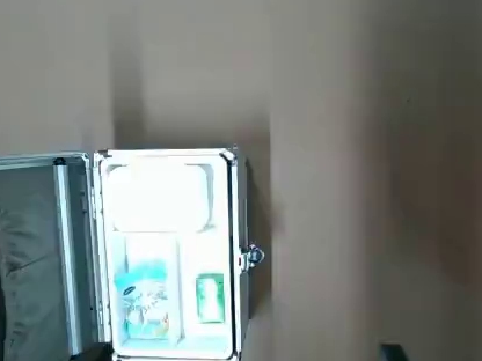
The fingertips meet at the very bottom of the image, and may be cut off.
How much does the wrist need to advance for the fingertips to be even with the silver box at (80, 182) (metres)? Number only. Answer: 0.350
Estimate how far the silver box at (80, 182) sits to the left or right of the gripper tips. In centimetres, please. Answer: 21.2 to the left
